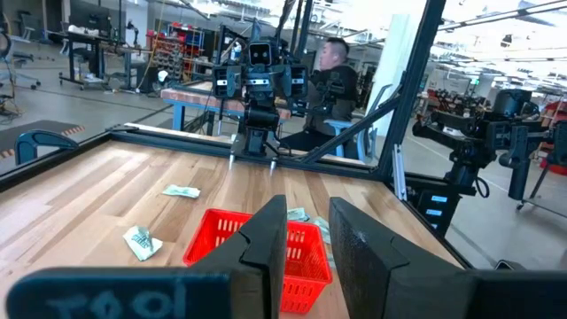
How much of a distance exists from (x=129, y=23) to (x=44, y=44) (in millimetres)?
1265

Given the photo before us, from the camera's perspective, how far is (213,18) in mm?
3817

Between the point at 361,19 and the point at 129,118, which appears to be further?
the point at 361,19

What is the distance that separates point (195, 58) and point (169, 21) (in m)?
0.68

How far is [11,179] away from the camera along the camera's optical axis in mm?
453

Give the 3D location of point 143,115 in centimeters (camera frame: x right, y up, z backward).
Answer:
(-169.6, 55.5, -341.6)

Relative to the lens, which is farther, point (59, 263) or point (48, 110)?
point (48, 110)

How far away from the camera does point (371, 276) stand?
0.231 ft

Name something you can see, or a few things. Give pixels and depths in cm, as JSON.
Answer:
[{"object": "basket", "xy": [304, 293], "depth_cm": 30.0}]

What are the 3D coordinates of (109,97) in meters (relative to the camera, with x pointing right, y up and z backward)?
(-2.455, 0.906, -3.962)

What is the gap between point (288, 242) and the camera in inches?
15.47

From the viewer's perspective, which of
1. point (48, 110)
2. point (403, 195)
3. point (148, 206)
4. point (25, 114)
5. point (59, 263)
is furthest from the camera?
point (48, 110)

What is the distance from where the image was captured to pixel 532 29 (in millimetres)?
3676

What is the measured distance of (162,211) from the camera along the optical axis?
1.506 ft

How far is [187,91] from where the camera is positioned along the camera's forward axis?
1850 millimetres

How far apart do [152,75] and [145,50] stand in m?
0.35

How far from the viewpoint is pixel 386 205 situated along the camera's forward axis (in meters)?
0.64

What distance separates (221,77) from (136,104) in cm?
383.7
